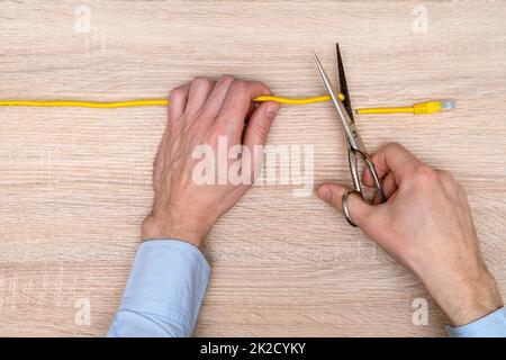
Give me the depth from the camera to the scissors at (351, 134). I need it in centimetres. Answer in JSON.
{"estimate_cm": 68.9}
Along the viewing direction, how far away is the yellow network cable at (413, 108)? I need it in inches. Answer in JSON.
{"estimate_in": 28.2}
